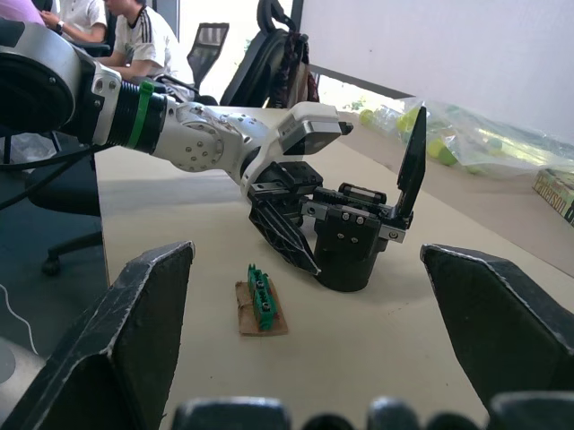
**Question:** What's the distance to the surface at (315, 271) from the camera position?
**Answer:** 26.1 centimetres

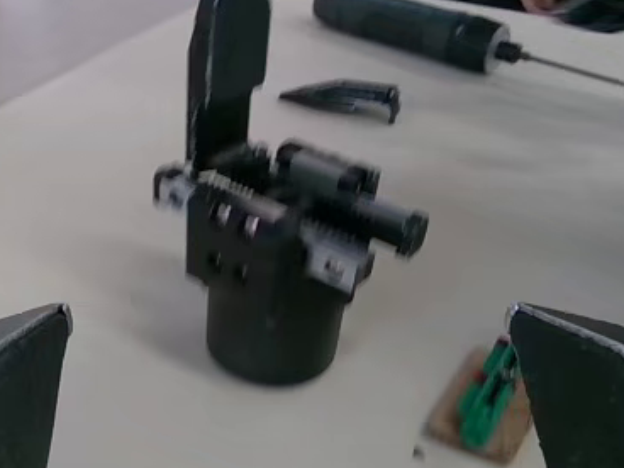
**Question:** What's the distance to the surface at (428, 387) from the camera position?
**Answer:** 23.2 centimetres

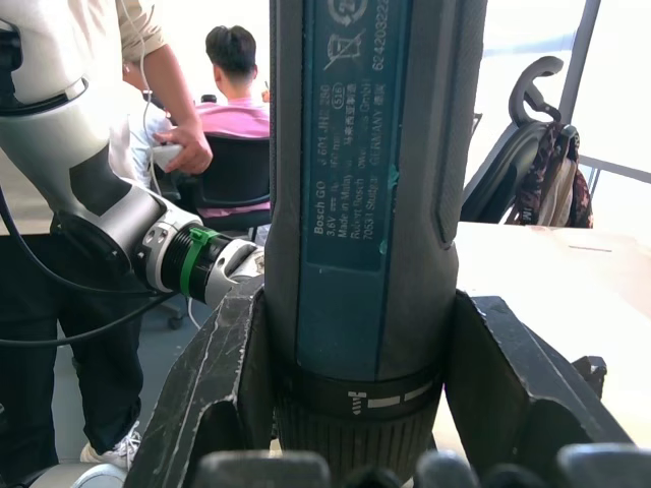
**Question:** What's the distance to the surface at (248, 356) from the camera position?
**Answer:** 6.4 centimetres

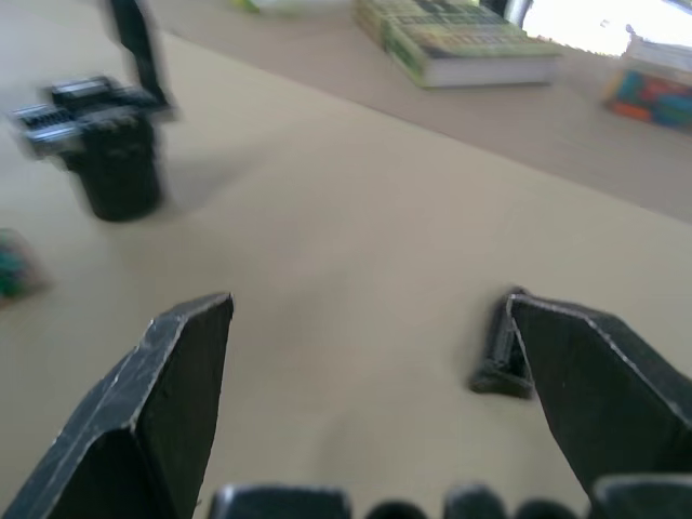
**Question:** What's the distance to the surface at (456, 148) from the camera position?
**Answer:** 35.5 centimetres

